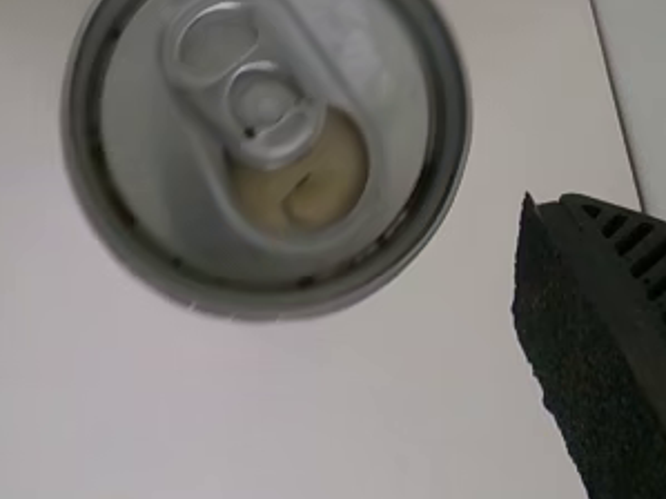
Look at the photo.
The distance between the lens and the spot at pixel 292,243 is 0.254 meters.
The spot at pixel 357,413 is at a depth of 0.265 meters.
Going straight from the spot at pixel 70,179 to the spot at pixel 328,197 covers 0.075 meters.
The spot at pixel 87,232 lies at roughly 0.252 meters from the camera.
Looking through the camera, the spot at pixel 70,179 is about 0.250 meters away.
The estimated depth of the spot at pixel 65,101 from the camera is 0.249 meters.
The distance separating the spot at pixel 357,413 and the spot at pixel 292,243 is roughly 0.054 meters.
